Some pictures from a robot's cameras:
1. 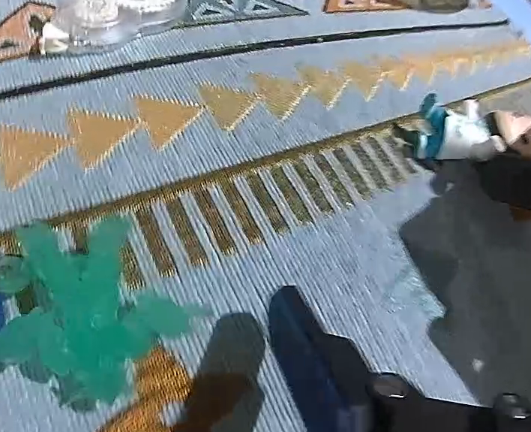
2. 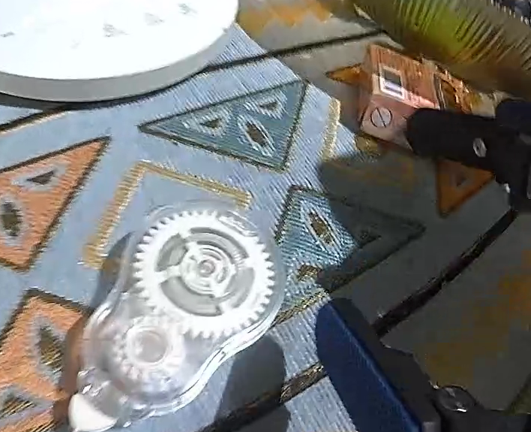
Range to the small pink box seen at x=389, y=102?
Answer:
19.1 centimetres
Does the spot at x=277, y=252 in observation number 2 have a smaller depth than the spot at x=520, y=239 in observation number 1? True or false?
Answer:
true
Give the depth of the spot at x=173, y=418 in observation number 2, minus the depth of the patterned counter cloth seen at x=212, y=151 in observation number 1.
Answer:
-4.7 centimetres
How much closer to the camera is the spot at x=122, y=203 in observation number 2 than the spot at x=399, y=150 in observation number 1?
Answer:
5.0 centimetres
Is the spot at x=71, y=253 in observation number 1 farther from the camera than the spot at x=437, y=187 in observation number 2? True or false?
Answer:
false
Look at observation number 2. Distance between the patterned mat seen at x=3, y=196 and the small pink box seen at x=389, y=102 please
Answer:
15.8 centimetres
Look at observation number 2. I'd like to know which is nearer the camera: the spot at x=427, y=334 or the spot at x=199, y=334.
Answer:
the spot at x=199, y=334
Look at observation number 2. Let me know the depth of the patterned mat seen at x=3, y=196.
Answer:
13.6 centimetres
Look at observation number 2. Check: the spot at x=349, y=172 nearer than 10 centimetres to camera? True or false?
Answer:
false
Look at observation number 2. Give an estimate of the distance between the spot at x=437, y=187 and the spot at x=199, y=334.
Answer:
12.9 centimetres
